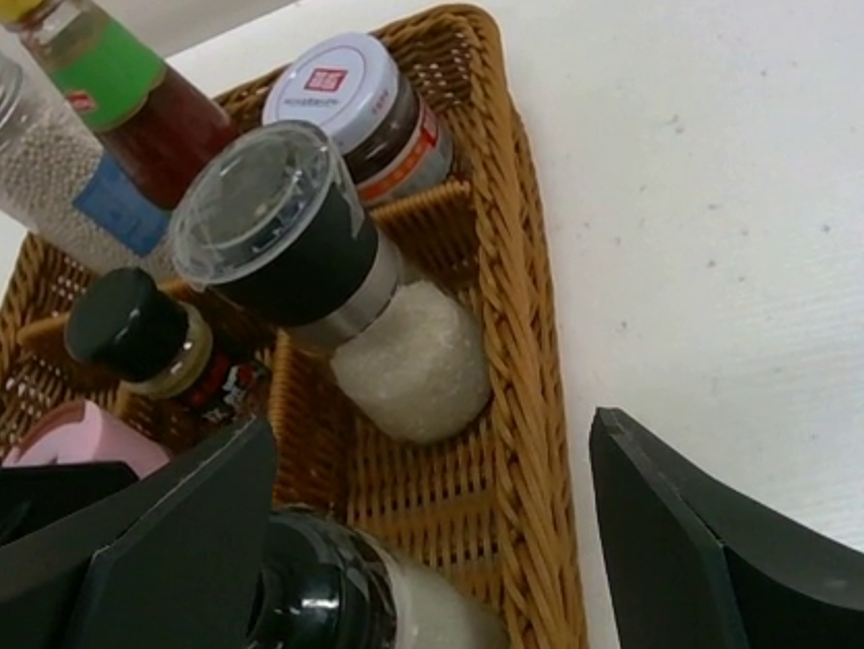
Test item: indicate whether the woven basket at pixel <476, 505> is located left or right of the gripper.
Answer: Right for the woven basket at pixel <476, 505>.
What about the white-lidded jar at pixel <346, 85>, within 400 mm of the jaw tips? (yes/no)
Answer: yes
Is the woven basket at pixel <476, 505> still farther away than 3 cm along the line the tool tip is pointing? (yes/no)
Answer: yes
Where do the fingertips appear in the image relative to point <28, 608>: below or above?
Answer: The fingertips appear above point <28, 608> in the image.
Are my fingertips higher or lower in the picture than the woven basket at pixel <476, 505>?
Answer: The fingertips are higher in the picture.
